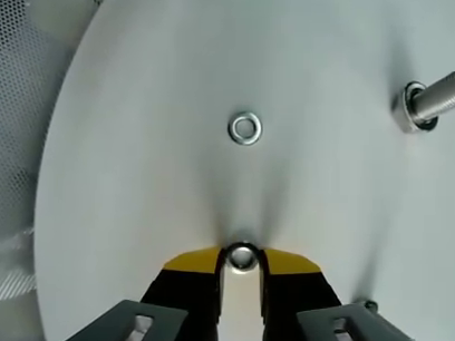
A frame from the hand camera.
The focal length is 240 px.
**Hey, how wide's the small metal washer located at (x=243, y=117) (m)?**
0.018 meters

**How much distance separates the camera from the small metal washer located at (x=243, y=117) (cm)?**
13.5 centimeters

